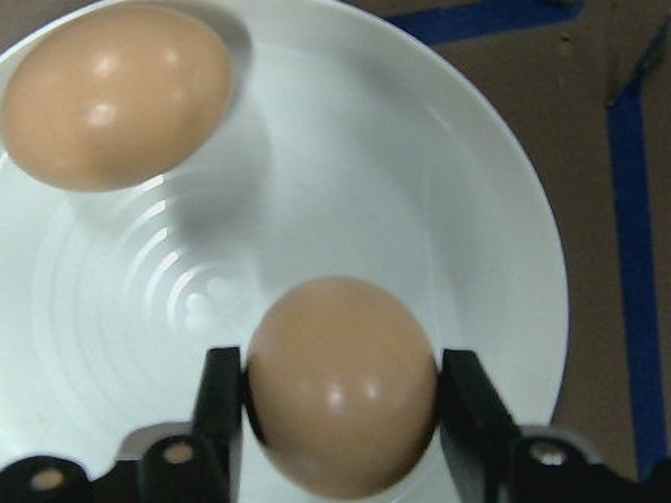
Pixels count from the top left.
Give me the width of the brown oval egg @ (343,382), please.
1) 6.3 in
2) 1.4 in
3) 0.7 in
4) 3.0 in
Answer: 2)
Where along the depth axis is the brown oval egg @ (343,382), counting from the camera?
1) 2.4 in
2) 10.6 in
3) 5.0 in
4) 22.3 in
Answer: 3)
